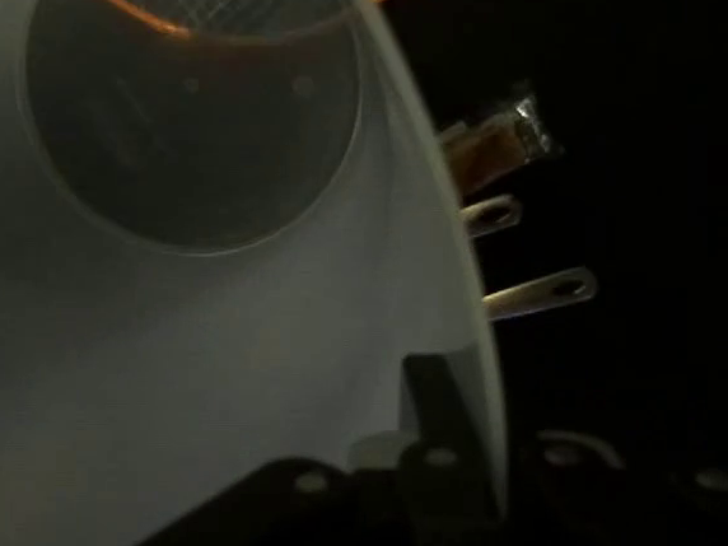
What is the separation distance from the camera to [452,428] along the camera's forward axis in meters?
0.139

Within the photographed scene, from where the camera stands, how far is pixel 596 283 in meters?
0.543

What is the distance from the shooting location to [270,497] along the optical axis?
0.379 feet

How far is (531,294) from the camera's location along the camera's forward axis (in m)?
0.550

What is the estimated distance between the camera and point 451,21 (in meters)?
0.505

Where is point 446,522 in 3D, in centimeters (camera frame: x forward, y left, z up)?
(10.6, -0.9, -2.8)

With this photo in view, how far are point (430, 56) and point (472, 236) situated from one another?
10.4cm

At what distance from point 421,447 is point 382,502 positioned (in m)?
0.011

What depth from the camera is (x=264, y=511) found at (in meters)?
0.112

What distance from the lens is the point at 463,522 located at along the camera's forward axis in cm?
10.6

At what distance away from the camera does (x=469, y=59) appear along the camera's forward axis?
511mm

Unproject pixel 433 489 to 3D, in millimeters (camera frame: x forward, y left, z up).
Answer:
(120, -9, -28)

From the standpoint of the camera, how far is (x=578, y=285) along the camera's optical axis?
21.49 inches

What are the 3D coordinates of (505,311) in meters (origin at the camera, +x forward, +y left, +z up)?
(0.555, -0.082, -0.023)
